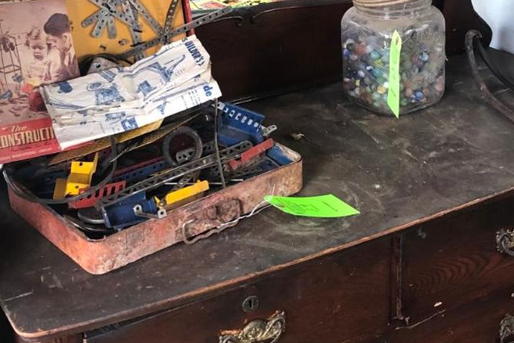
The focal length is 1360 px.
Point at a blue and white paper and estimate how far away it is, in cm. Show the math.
Pixel: (130, 94)
Endpoints: (51, 119), (211, 68)
Size in the image = sqrt((211 - 51)^2 + (119 - 68)^2) = 168 px
True size ≈ 25.0 cm
Distance from the camera = focal length * true size / size in the image = 1360 * 25.0 / 168 = 202.4 cm
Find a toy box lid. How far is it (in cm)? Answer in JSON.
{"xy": [59, 38], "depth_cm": 204.2}
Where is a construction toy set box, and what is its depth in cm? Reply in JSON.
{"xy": [113, 113], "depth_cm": 200.5}
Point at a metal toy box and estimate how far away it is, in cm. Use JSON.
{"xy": [105, 34], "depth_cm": 211.3}
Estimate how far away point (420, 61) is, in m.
2.31
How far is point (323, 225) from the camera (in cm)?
201.3
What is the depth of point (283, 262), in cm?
193.3
